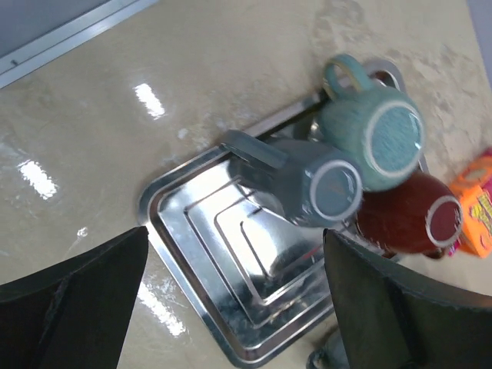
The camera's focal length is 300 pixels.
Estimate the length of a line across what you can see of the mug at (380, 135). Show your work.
Actual size ≈ 13.6 cm
Edges: (325, 69), (411, 172)
Size in pixels = √((411 - 325)² + (172 - 69)²) = 134 px
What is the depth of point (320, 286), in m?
0.38
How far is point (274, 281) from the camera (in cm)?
35.7
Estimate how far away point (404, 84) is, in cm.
38.4
